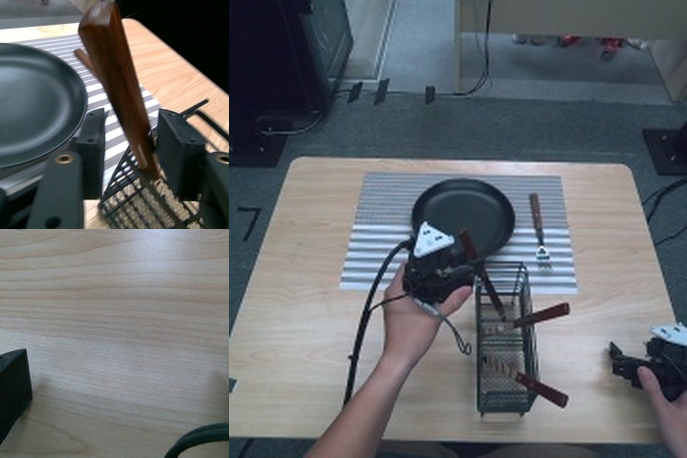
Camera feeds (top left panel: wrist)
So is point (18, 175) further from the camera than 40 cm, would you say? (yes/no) No
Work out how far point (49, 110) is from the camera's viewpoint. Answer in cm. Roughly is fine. Around 28 cm
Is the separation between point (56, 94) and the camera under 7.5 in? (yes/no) No
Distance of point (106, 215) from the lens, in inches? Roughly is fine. Around 8 in
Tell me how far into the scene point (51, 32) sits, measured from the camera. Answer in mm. Around 417 mm
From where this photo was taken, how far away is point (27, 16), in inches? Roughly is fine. Around 68 in
